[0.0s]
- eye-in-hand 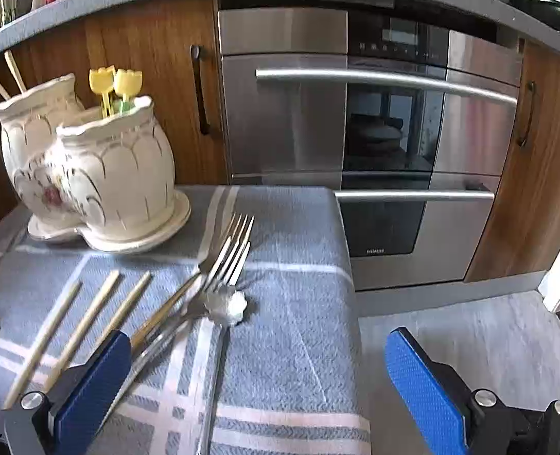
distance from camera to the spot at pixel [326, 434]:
13.1 cm
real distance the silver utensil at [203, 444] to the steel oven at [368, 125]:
52.9 cm
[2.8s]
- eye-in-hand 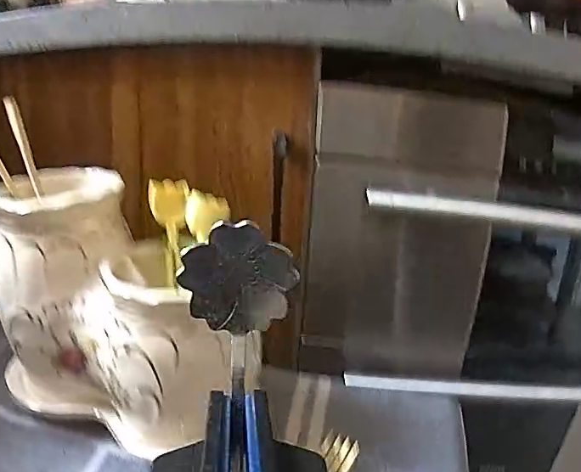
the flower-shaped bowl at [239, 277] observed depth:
13.1 cm
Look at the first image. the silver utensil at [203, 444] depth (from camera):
12.5 cm
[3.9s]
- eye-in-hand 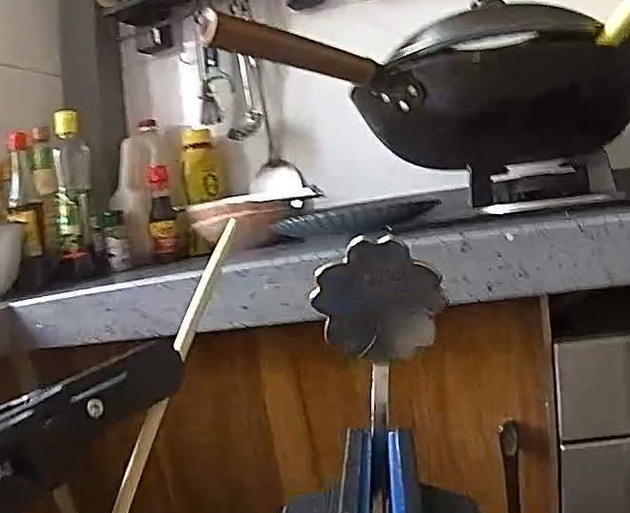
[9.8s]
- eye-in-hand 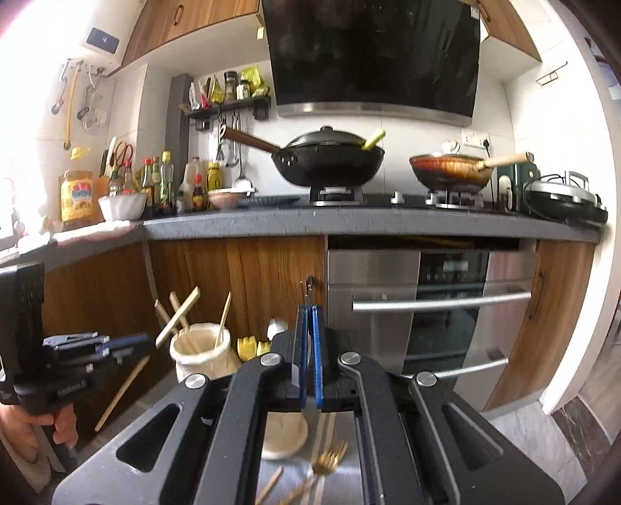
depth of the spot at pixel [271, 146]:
56.1 cm
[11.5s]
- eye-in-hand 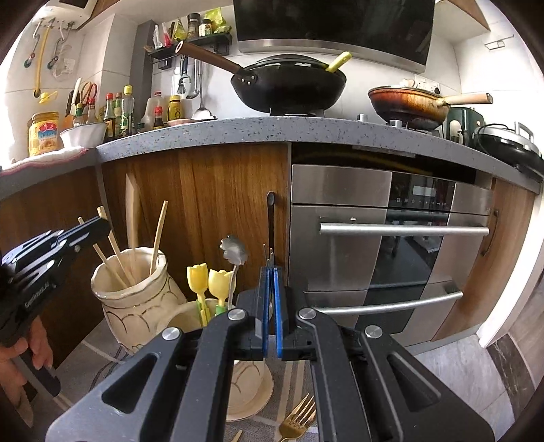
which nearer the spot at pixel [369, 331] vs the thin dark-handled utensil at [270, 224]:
The spot at pixel [369, 331]
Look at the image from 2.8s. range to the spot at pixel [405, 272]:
57.4 cm
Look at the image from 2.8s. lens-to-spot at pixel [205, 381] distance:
25.3 cm
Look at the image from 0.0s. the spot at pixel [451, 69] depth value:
46.6 cm
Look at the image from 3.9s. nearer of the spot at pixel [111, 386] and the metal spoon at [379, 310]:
The metal spoon at [379, 310]
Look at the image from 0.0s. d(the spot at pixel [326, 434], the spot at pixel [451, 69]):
59.3 cm
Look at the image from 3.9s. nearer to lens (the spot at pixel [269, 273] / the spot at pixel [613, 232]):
The spot at pixel [613, 232]
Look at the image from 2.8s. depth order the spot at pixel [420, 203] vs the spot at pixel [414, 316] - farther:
The spot at pixel [414, 316]
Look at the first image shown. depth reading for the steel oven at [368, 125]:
52.6 cm
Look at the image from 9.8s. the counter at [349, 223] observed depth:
44.6 cm
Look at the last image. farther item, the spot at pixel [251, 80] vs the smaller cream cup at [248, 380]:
The spot at pixel [251, 80]
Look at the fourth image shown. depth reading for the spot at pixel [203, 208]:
93.8 cm
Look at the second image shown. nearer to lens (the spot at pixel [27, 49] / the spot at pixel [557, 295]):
The spot at pixel [27, 49]
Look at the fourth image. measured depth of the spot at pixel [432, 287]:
48.5 cm
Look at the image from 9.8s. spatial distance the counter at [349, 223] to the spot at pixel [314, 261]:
11.2 cm
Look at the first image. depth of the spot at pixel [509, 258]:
74.2 cm
